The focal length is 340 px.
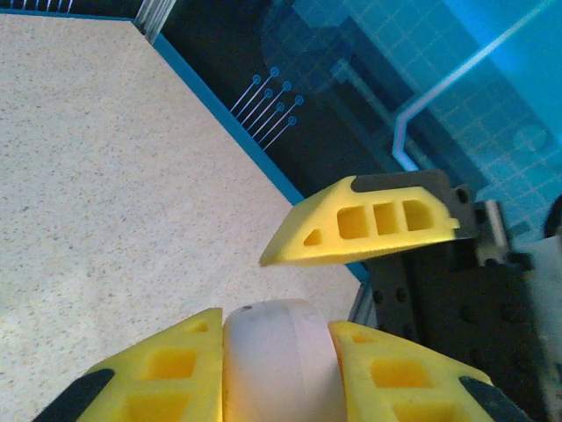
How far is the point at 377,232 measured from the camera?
11.1 cm

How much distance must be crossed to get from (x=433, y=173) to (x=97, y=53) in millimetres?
620

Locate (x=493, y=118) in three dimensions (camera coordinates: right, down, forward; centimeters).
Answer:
(34.2, -14.8, 54.5)

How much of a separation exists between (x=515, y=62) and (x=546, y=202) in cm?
23.4

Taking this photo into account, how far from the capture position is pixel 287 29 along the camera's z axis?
622 mm

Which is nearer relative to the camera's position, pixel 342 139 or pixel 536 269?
pixel 536 269

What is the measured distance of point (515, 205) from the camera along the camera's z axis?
0.582 meters

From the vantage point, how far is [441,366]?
0.064m

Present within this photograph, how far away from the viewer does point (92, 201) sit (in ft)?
1.363

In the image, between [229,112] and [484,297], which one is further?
[229,112]

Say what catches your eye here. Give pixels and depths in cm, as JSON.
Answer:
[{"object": "pale pink oval charging case", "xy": [276, 360], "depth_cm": 6.9}]

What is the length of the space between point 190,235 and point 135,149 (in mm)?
154

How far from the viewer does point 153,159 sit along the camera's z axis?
1.693 feet

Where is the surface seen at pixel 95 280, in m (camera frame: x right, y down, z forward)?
(-0.202, 0.076, 0.369)

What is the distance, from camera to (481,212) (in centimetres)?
13.8

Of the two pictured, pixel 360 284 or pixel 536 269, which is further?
pixel 360 284

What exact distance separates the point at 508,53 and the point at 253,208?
463 millimetres

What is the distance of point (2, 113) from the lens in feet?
1.319
